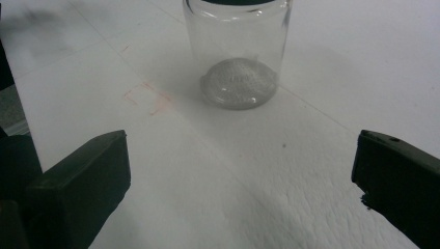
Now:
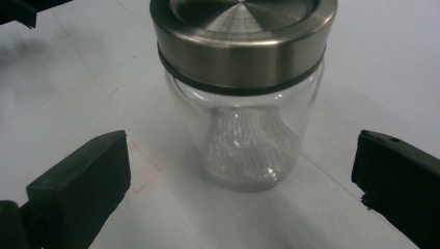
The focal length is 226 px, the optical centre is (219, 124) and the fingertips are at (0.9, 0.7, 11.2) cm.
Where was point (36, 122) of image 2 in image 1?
[56, 72]
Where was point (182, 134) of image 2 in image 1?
[187, 75]
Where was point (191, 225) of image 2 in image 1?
[197, 132]
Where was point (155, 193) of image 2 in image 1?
[166, 114]
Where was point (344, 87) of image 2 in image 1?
[314, 43]
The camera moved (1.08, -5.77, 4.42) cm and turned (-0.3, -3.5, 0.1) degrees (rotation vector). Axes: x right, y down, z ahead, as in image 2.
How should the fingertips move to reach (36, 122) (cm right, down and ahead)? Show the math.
Match in image 1: (56, 72)
Lens distortion: small
Corrected for the turn = (56, 72) rotated by (0.3, 3.5, -0.1) degrees = (76, 73)
Shift in y = 73 − 122 = -49 px
Pixels from centre = 73 − 124 = -51 px
Depth = (focal length × move down − pixels from centre × move ahead) / shift = (226 × (-5.77) − (-51) × 4.42) / (-49) = (-1304.02 − (-225.42)) / (-49) = -1078.6 / (-49) = 22.0 cm
Right of the camera ≈ -18.0 cm
Down from the camera ≈ -0.1 cm
Offset = (right, down, depth) − fingertips = (-18.0, -0.1, 22.0) − (0.9, 0.7, 11.2) = (-18.9, -0.8, 10.8) cm
Is that point where the fingertips would close? no
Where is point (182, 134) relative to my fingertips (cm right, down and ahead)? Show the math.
Match in image 1: (187, 75)
Lens distortion: small
Corrected for the turn = (187, 75) rotated by (0.3, 3.5, -0.1) degrees = (201, 74)
Shift in y = 74 − 134 = -60 px
Pixels from centre = 74 − 124 = -50 px
Depth = (focal length × move down − pixels from centre × move ahead) / shift = (226 × (-5.77) − (-50) × 4.42) / (-60) = (-1304.02 − (-221)) / (-60) = -1083.02 / (-60) = 18.1 cm
Right of the camera = (x − centre x) × depth / focal length = (182 − 219) × 18.1 / 226 = -3.0 cm
Down from the camera = (y − centre y) × depth / focal length = (134 − 124) × 18.1 / 226 = 0.8 cm
Offset = (right, down, depth) − fingertips = (-3.0, 0.8, 18.1) − (0.9, 0.7, 11.2) = (-3.9, 0.1, 6.9) cm
Is that point where the fingertips would close? no
